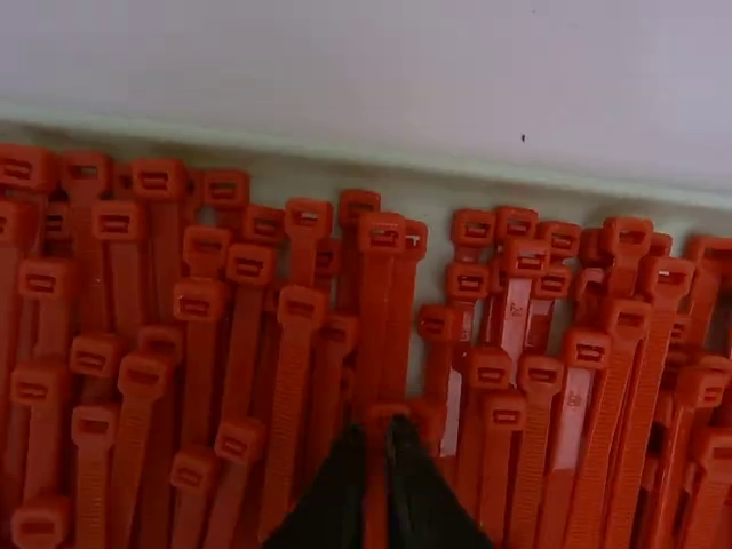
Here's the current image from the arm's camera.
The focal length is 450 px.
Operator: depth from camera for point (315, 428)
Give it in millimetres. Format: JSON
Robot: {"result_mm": 100}
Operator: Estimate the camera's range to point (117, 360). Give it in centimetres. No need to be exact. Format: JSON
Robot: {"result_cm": 9}
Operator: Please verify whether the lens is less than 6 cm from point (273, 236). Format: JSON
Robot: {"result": false}
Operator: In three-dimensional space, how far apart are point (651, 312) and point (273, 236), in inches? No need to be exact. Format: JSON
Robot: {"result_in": 3}
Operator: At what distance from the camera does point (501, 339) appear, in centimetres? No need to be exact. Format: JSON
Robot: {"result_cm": 10}
